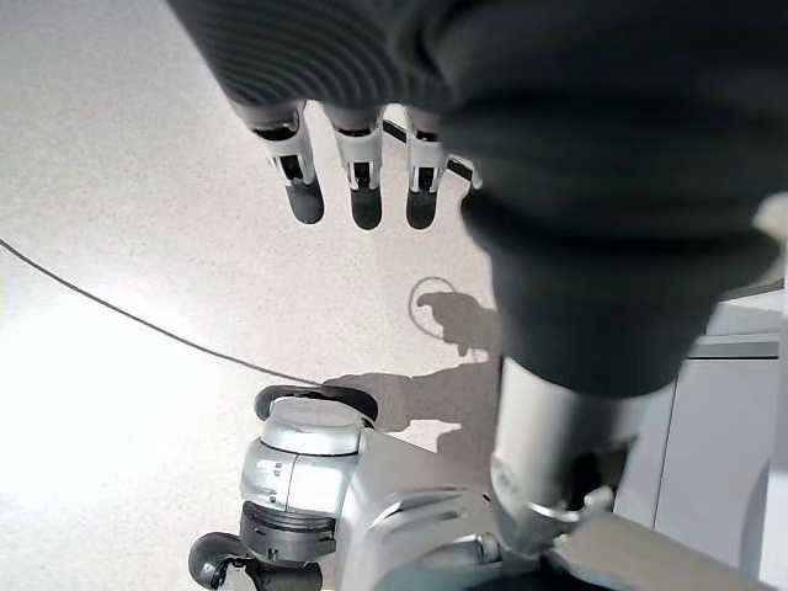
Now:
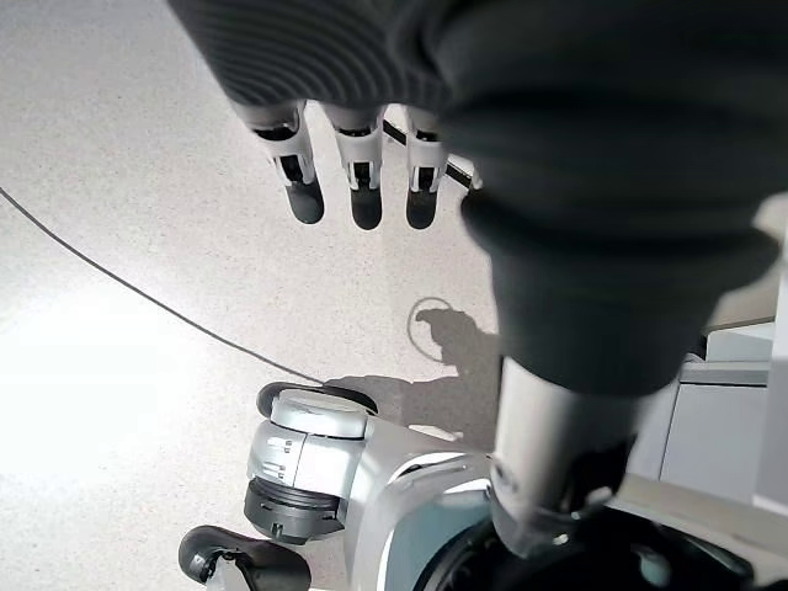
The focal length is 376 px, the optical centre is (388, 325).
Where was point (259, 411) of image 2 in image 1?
[257, 416]
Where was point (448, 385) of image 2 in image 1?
[449, 377]
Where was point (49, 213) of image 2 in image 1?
[25, 231]
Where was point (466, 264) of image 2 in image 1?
[459, 250]
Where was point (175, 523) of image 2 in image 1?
[182, 534]
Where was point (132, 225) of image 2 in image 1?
[111, 237]
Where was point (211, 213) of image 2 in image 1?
[191, 218]
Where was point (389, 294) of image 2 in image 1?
[382, 288]
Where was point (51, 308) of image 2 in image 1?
[35, 329]
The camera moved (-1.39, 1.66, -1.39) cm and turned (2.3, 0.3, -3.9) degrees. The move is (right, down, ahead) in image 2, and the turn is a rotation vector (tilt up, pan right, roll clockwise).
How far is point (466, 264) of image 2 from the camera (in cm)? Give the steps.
Same point in image 1: (459, 250)
Lens distortion: small
Without the rotation = (459, 250) rotated by (-2.3, -0.3, 3.9) degrees = (461, 271)
Disparity in y = 271 − 264 = 7 px, too small to triangulate
Estimated depth ≈ 78.8 cm
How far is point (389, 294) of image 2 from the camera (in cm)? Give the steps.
Same point in image 1: (382, 288)
Lens distortion: small
Without the rotation = (382, 288) rotated by (-2.3, -0.3, 3.9) degrees = (382, 303)
Disparity in y = 303 − 294 = 9 px, too small to triangulate
Estimated depth ≈ 72.7 cm
